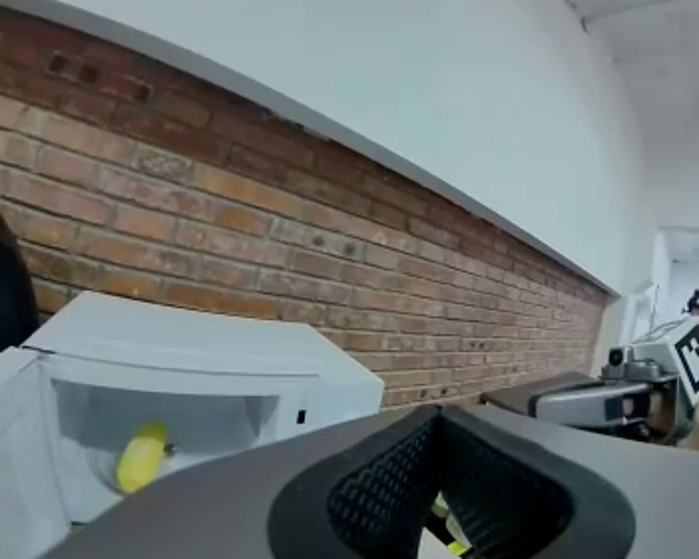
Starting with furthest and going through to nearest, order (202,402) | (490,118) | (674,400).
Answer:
(490,118)
(202,402)
(674,400)

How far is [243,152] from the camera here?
0.590 meters

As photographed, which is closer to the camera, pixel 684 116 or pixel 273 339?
pixel 273 339

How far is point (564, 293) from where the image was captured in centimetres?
141.8

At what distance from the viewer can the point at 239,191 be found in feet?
1.982

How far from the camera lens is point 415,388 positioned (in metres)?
0.926

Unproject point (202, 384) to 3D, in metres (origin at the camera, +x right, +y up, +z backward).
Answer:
(-0.170, -0.118, -0.337)

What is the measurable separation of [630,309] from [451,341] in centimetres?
208.5

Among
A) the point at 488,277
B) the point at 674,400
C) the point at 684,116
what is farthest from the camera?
the point at 684,116

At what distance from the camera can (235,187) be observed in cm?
59.9

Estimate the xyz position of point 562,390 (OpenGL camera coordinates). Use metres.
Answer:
(0.170, -0.097, -0.201)

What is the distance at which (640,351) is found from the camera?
7.71 inches

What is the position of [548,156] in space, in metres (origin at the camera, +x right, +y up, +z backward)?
(0.726, 0.470, -0.903)

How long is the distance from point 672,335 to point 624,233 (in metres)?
2.285

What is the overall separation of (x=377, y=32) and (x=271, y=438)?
76.5 cm

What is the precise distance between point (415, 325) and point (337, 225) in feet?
1.265

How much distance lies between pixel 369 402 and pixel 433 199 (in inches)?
24.48

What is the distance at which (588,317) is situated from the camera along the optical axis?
172.6cm

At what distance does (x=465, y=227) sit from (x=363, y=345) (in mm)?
498

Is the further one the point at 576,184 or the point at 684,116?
the point at 684,116

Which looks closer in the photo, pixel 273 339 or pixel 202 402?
pixel 273 339

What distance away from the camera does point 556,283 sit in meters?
1.344

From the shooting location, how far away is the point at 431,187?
756 mm
